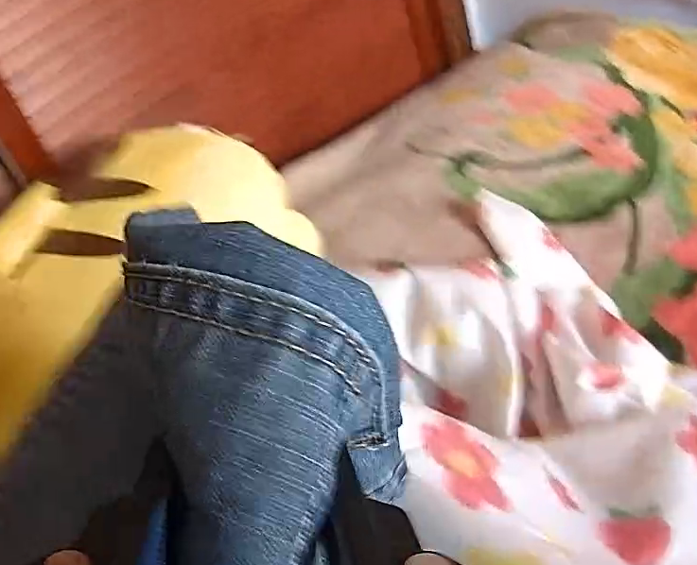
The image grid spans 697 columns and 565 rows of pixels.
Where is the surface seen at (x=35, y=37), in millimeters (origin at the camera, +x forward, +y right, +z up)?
(470, -290, 243)

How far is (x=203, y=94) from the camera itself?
2.074 feet

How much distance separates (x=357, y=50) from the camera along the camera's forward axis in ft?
2.58

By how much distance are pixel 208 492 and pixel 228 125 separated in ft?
2.06

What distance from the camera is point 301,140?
2.503 ft

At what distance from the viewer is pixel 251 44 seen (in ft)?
2.15

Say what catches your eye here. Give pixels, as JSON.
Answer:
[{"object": "rumpled white sheet", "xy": [633, 469]}]

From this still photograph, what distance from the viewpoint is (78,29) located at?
1.636ft

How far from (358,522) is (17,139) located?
0.54 metres

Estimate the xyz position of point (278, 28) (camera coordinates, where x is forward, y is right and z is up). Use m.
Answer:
(0.678, -0.077, 0.316)

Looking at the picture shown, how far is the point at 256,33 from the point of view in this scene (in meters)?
0.66

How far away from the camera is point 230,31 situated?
2.063ft

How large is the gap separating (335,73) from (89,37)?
354 mm

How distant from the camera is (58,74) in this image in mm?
501
